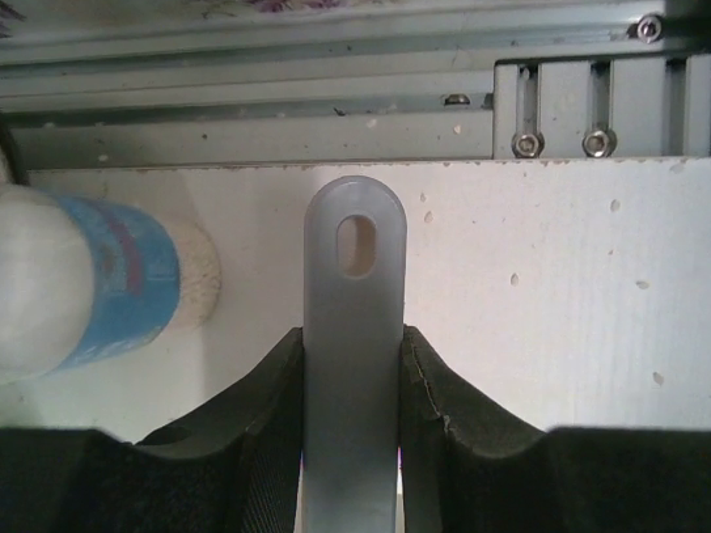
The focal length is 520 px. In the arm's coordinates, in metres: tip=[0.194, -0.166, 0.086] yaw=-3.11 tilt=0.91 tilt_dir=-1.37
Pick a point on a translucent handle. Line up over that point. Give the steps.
Translucent handle: pixel (355, 279)
Going straight down, the gripper lands at: (378, 326)
Error right in the picture ≈ 0.012 m (measured parallel to the ground, though from here the point appears left of the landing spot)
Error up in the picture ≈ 0.018 m
Picture right, in the arm's axes = (cos(yaw), sin(yaw)) = (cos(-3.11), sin(-3.11)) = (-1.000, -0.032)
Picture up, in the arm's axes = (-sin(yaw), cos(yaw)) = (0.032, -1.000)
Move = error right · picture right + error up · picture up = 0.012 · (-1.000, -0.032) + 0.018 · (0.032, -1.000) = (-0.011, -0.018) m
New position = tip + move = (0.194, -0.166) + (-0.011, -0.018) = (0.183, -0.184) m
Length of the move = √((-0.011)² + (-0.018)²) = 0.021 m
Lined up before moving (within 0.02 m)? 0.021 ≥ 0.02, so no
